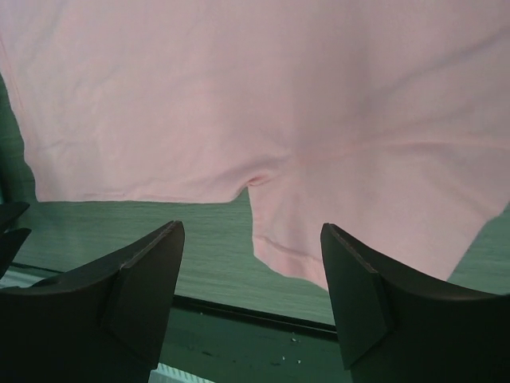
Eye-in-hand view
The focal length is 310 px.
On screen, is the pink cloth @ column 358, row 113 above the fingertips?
yes

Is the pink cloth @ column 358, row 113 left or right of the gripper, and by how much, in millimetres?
81 mm to the right

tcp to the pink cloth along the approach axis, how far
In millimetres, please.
116 mm

